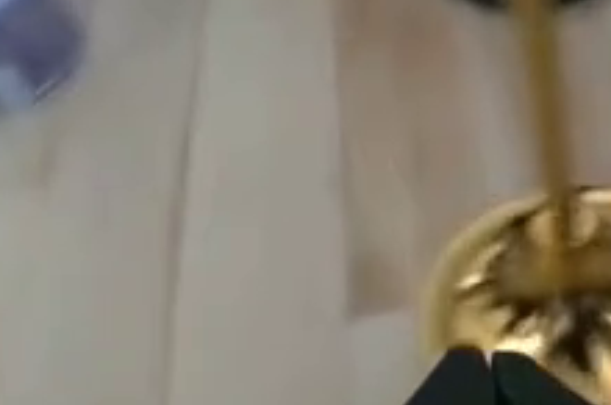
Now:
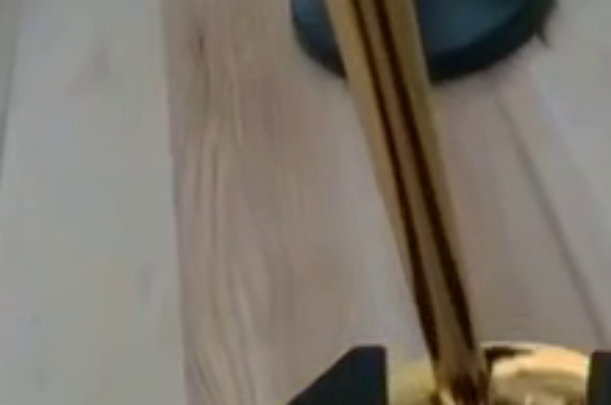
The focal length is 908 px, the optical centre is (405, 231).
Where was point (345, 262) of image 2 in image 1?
[469, 135]
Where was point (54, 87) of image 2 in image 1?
[241, 8]
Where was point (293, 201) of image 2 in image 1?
[430, 92]
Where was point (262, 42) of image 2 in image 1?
out of view
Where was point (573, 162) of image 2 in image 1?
out of view
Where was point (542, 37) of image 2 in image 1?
out of view
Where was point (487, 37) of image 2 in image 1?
out of view
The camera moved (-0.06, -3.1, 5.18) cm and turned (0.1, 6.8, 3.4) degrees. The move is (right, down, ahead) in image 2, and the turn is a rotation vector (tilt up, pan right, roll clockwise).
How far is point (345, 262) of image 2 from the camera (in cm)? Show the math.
In image 1: (469, 135)
Lens distortion: small
With the camera's turn undone = (469, 135) rotated by (-0.1, -6.8, -3.4) degrees = (355, 136)
Parallax in y = 136 - 262 = -126 px
Pixels from centre = 136 - 231 = -95 px
Depth = (focal length * move down - pixels from centre * move ahead) / parallax = (908 * (-3.1) - (-95) * 5.18) / (-126) = (-2814.8 - (-492.1)) / (-126) = -2322.7 / (-126) = 18.4 cm
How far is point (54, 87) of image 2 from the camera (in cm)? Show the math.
In image 1: (241, 8)
Lens distortion: small
With the camera's turn undone = (241, 8) rotated by (-0.1, -6.8, -3.4) degrees = (113, 17)
Parallax in y = 17 - 87 = -70 px
Pixels from centre = 17 - 231 = -214 px
Depth = (focal length * move down - pixels from centre * move ahead) / parallax = (908 * (-3.1) - (-214) * 5.18) / (-70) = (-2814.8 - (-1108.52)) / (-70) = -1706.28 / (-70) = 24.4 cm
